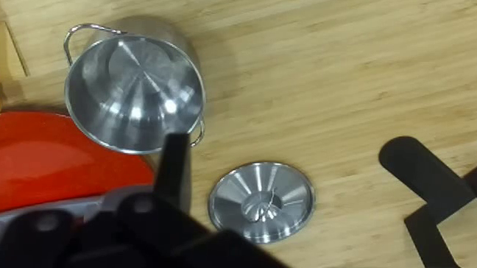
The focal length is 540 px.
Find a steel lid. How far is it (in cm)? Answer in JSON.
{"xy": [261, 200], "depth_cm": 61.4}
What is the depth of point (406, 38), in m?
0.53
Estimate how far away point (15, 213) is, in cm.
59.0
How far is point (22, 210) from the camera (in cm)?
59.4
